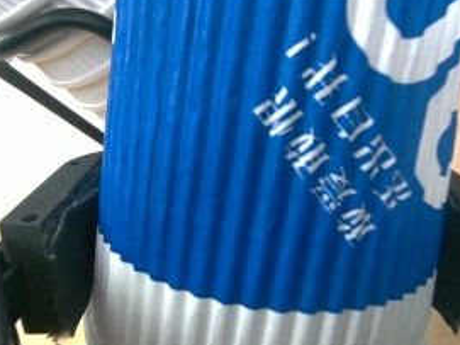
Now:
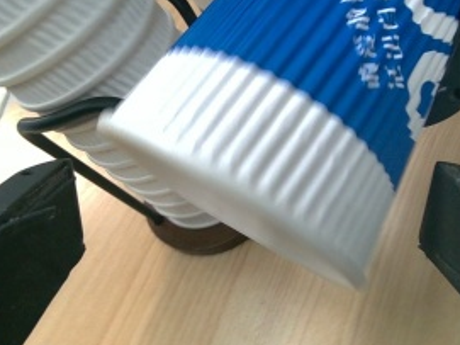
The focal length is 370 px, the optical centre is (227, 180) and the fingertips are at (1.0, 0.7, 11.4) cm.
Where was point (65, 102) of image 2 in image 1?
[23, 17]
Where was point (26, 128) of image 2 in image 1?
out of view
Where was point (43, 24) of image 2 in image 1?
out of view
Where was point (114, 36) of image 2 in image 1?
out of view
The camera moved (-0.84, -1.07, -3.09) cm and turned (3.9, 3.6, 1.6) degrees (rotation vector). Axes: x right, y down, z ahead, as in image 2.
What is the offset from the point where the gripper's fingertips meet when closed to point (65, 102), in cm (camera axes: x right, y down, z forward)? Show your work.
Same point in image 1: (23, 17)
Lens distortion: small
Without the rotation = (23, 17) rotated by (-3.9, -3.6, -1.6) degrees = (-7, 47)
Disparity in x = -7 − 65 = -72 px
Pixels from centre = -7 − 227 = -234 px
Depth = (focal length × move right − pixels from centre × move ahead) / disparity = (370 × (-0.84) − (-234) × (-3.09)) / (-72) = (-310.8 − 723.06) / (-72) = -1033.86 / (-72) = 14.4 cm
Right of the camera = (x − centre x) × depth / focal length = (65 − 227) × 14.4 / 370 = -6.3 cm
Down from the camera = (y − centre y) × depth / focal length = (102 − 180) × 14.4 / 370 = -3.0 cm
From the fingertips = (right, down, depth) − fingertips = (-6.3, -3.0, 14.4) − (1.0, 0.7, 11.4) = (-7.3, -3.7, 3.0) cm
Would closing now pinch that exact spot? no
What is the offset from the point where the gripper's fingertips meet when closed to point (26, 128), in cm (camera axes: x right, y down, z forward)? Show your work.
Same point in image 1: out of view, so can't triangulate
Depth ≈ 15.7 cm
Right of the camera = (x − centre x) × depth / focal length = (26 − 227) × 15.7 / 370 = -8.5 cm
Down from the camera = (y − centre y) × depth / focal length = (128 − 180) × 15.7 / 370 = -2.2 cm
From the fingertips = (right, down, depth) − fingertips = (-8.5, -2.2, 15.7) − (1.0, 0.7, 11.4) = (-9.5, -2.9, 4.3) cm
Would closing now pinch that exact spot? no
